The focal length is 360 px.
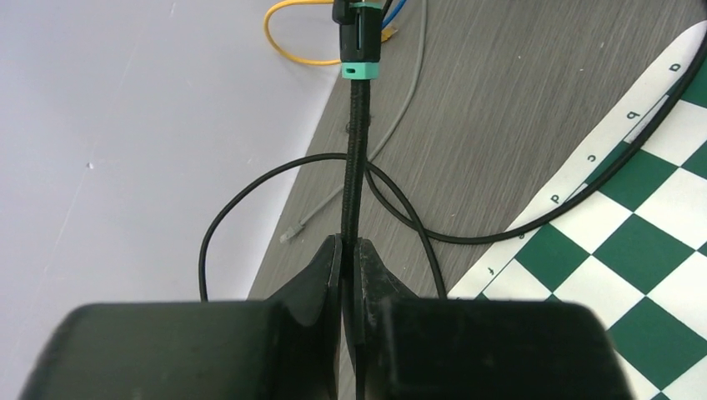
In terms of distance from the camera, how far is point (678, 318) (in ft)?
0.671

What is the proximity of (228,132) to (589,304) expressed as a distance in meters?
0.428

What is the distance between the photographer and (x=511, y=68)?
1.076 feet

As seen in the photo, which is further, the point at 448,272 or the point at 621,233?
the point at 448,272

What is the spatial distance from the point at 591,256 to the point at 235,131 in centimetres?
41.6

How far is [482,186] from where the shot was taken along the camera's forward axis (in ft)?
1.034

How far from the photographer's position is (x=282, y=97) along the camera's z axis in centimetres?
50.6

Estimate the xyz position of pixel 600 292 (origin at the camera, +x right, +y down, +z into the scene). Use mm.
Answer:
(162, 60, 233)

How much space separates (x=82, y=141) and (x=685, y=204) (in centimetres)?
52.2

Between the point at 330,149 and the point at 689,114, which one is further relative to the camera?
the point at 330,149

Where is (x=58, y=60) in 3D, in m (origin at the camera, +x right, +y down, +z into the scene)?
(-0.292, -0.139, 0.354)

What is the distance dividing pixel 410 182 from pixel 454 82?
0.112 meters

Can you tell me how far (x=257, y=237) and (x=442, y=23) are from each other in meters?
0.374

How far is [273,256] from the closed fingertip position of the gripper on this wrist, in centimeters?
38.2

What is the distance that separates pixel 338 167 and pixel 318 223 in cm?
7.5

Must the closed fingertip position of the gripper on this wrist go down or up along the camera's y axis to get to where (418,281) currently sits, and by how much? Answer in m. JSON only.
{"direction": "down", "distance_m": 0.056}

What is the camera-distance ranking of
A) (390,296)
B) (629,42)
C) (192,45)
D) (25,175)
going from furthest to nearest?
(192,45)
(25,175)
(629,42)
(390,296)

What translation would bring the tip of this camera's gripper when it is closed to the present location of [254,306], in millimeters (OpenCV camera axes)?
(-8, -6, -108)

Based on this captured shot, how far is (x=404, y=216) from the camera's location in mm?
362

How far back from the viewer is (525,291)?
0.266 meters

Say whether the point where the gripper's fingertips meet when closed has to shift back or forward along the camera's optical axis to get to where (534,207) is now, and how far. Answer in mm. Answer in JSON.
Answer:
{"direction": "forward", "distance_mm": 128}

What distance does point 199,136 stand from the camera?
0.451 meters

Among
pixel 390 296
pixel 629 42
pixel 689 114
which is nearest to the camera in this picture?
pixel 390 296

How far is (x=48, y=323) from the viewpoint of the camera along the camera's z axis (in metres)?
0.402

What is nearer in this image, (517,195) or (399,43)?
(517,195)

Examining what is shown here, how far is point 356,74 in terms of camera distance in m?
0.114

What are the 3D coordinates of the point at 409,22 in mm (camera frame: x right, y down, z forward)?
(70, -222, 444)
